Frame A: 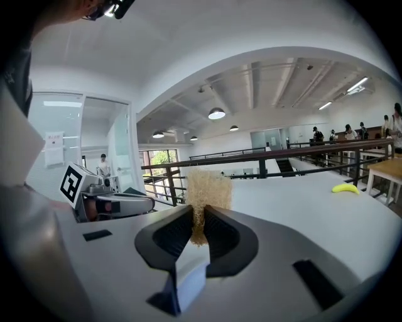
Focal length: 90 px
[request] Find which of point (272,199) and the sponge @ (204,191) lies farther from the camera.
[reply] point (272,199)
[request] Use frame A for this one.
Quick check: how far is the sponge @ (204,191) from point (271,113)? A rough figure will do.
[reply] 7.1 m
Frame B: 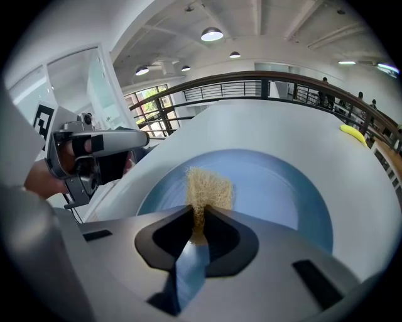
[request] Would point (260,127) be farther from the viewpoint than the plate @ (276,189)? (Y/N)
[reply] Y
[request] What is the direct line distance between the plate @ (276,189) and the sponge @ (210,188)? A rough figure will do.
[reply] 0.1 m
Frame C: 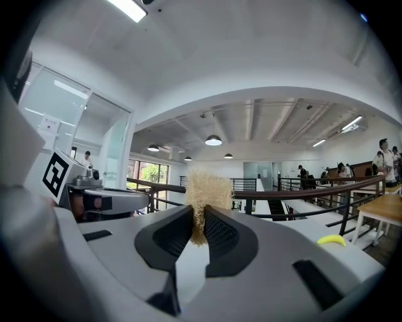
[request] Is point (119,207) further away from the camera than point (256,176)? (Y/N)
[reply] N
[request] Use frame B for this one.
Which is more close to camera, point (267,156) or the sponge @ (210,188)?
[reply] the sponge @ (210,188)
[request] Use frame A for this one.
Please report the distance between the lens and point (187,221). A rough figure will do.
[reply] 0.1 m
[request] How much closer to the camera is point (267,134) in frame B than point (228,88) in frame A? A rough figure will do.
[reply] 3.2 m
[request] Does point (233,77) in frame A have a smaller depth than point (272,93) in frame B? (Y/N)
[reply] Y
